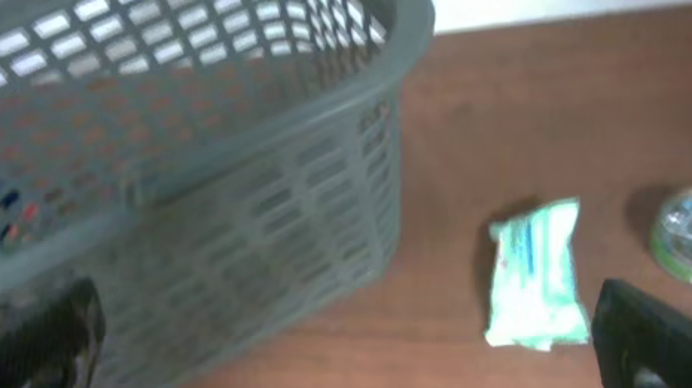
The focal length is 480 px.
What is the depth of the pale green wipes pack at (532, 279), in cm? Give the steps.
Real span ≈ 10.5 cm
Edges: (527, 216), (538, 348)
Span in pixels = √((538 − 527)² + (348 − 216)²) = 132 px
Depth = focal length × real span / span in pixels = 480 × 10.5 / 132 = 38.2 cm
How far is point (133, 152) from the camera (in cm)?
57.8
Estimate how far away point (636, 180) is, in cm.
46.5
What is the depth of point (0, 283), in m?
0.205
